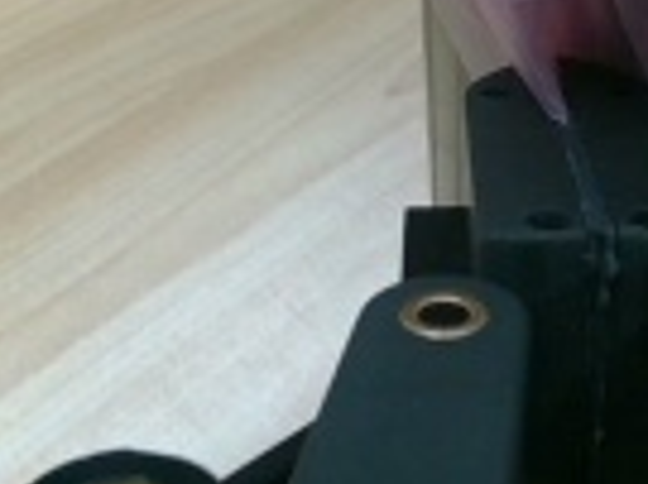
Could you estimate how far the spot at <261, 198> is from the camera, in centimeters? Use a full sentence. In camera coordinates, the spot at <261, 198> has a depth of 26.0 centimeters.
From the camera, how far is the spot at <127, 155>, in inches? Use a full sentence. The spot at <127, 155> lies at roughly 10.6 inches from the camera.
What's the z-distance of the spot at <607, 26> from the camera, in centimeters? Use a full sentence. In this image, the depth of the spot at <607, 26> is roughly 12.9 centimeters.
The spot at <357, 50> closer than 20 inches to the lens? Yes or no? yes
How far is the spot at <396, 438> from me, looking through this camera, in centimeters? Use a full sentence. Relative to the camera, the spot at <396, 438> sits at a depth of 6.4 centimeters.
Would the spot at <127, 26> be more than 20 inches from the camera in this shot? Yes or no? no
